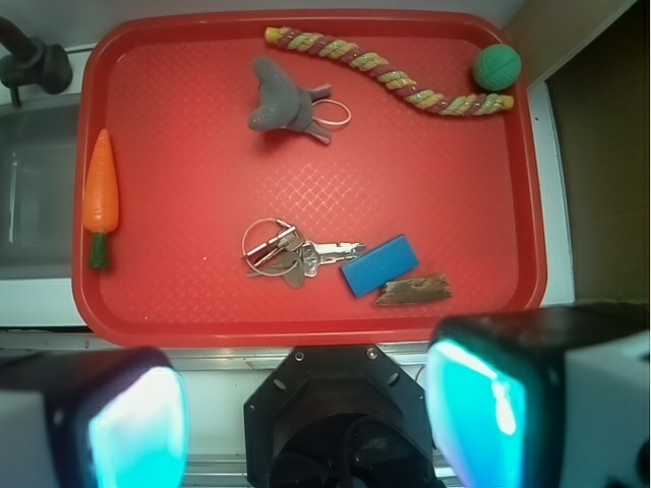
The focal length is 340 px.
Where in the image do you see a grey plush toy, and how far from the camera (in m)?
(282, 101), 0.263 m

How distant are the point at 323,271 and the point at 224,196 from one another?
11.3 cm

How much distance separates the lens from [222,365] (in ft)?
0.971

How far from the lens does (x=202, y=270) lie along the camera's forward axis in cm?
29.7

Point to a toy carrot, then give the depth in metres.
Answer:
(101, 192), 0.286 metres

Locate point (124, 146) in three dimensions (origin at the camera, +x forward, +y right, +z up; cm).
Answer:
(30.5, -17.2, 9.5)

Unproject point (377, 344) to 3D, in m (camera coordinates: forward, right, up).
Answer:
(0.285, 0.059, -0.081)

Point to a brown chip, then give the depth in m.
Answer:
[412,291], 0.286 m

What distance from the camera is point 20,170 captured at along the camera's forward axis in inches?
12.27

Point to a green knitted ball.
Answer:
(497, 67)

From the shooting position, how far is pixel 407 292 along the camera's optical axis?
0.940 feet

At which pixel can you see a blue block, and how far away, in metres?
(378, 263), 0.287 metres

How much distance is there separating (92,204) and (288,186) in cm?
17.2

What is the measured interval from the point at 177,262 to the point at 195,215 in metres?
0.046

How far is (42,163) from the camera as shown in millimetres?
312

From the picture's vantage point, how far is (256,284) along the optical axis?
0.975ft

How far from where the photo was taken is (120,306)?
0.293m

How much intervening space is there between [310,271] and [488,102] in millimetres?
228

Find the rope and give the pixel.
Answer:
(387,71)

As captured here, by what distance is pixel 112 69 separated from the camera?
312mm
